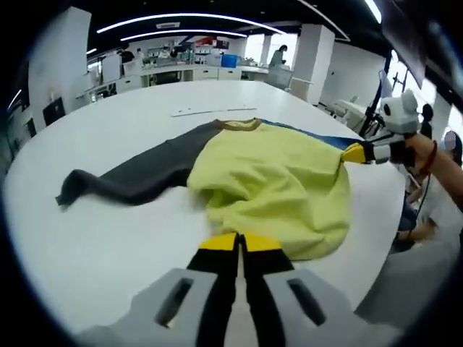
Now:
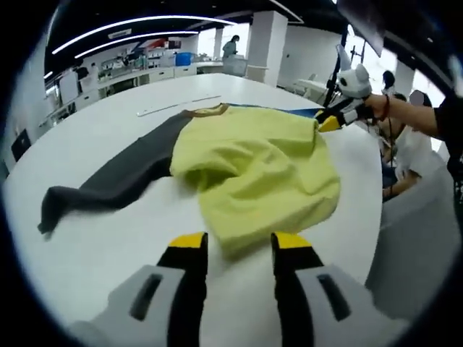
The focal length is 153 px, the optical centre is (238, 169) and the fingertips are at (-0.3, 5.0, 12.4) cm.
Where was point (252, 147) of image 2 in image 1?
[268, 173]
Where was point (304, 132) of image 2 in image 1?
[328, 164]
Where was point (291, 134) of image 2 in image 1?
[314, 165]
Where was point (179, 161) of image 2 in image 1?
[197, 175]
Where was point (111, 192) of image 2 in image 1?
[129, 189]
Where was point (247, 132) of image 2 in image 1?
[270, 155]
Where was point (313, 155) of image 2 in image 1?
[332, 190]
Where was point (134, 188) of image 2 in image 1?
[151, 191]
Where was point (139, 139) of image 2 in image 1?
[167, 142]
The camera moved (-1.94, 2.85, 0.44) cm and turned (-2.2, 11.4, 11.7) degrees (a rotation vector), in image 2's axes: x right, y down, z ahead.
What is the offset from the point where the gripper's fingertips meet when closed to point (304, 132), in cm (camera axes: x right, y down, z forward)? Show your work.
Match in image 1: (328, 164)
Lens distortion: too large to triangulate
Depth by eye ~ 26.4 cm
Right of the camera ~ 12.5 cm
Down from the camera ~ -7.1 cm
From the fingertips = (right, down, depth) - fingertips = (12.5, -7.1, 26.4) - (-0.3, 5.0, 12.4) = (12.8, -12.1, 14.0) cm
Is that point where the fingertips would close? no
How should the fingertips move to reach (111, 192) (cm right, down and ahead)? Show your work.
Match in image 1: (129, 189)
Lens distortion: too large to triangulate
Depth by eye ~ 14.9 cm
Right of the camera ~ -16.8 cm
Down from the camera ~ 3.0 cm
From the fingertips = (right, down, depth) - fingertips = (-16.8, 3.0, 14.9) - (-0.3, 5.0, 12.4) = (-16.5, -2.0, 2.5) cm
Is that point where the fingertips would close? no
